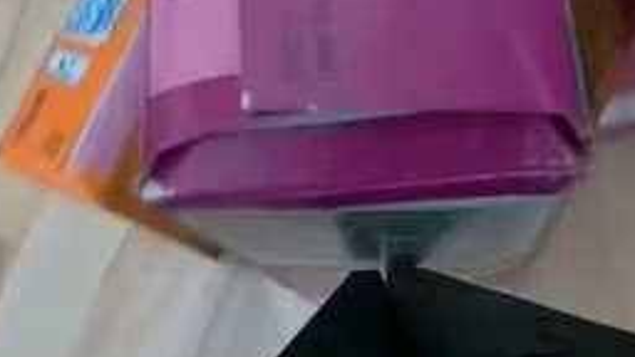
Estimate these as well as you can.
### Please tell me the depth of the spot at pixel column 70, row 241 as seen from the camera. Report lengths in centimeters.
36.3 centimeters

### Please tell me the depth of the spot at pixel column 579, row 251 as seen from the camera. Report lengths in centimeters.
32.3 centimeters

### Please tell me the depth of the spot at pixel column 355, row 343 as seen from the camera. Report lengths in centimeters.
7.8 centimeters

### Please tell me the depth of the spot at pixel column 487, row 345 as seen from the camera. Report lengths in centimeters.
7.5 centimeters

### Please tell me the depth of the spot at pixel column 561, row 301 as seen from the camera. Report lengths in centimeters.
32.0 centimeters

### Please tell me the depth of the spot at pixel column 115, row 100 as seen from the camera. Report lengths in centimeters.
23.7 centimeters

